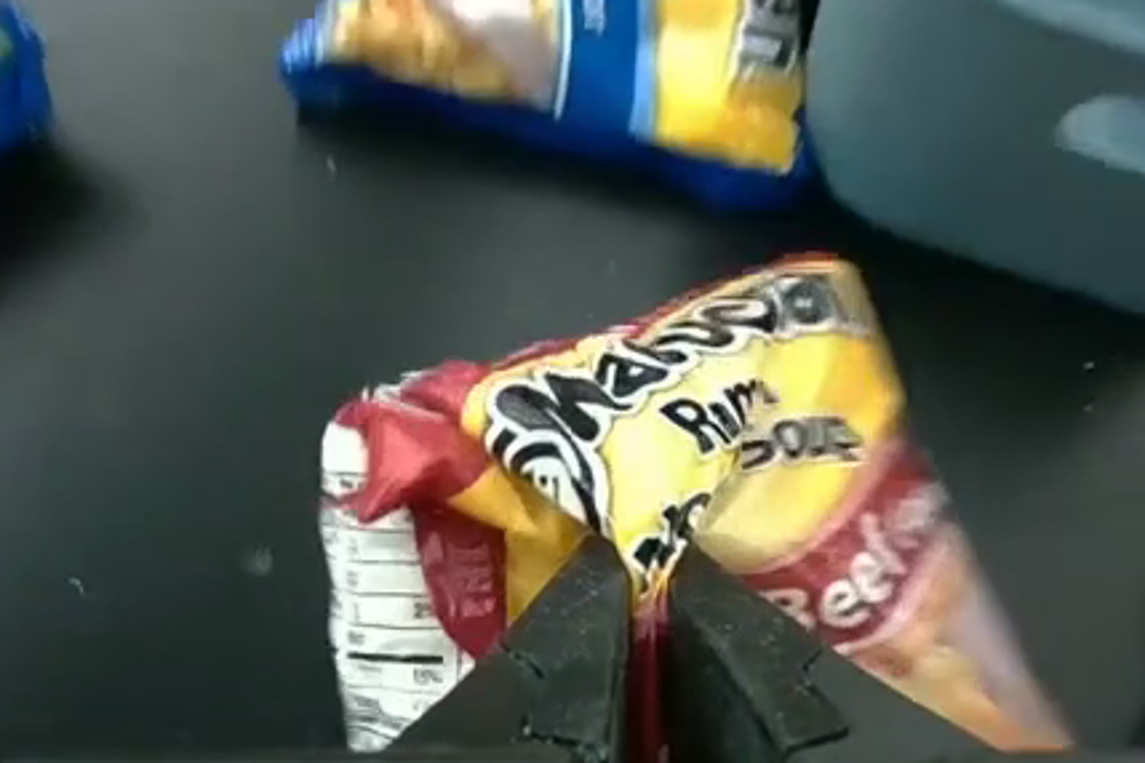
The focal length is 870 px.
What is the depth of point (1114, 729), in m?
0.172
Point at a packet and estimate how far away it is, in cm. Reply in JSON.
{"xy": [599, 44], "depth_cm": 18.1}
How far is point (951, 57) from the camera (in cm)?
14.1
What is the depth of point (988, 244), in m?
0.187
